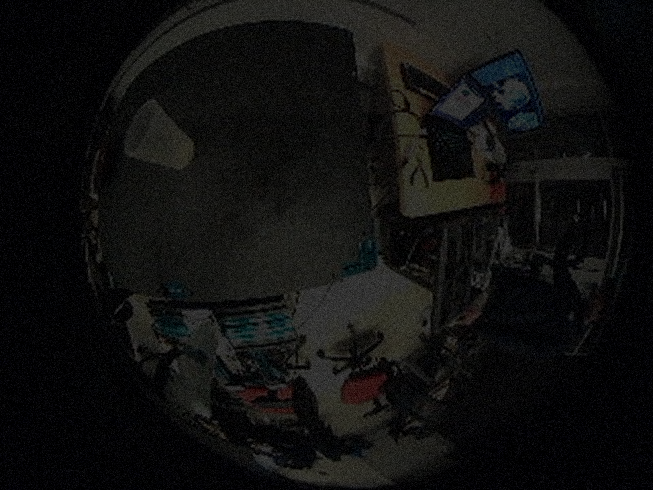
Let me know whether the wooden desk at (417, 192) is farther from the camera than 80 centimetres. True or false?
false
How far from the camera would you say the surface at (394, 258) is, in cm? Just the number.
131.4
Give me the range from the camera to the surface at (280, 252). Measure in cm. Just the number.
31.3
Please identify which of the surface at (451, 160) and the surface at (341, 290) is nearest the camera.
surface at (451, 160)
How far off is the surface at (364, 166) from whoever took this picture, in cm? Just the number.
40.6
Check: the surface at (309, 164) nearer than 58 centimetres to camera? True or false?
true
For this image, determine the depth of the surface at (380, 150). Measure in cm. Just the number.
132.3
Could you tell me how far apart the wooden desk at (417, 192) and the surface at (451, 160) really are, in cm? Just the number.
26.6
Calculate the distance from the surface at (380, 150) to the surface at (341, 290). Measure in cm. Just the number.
137.4
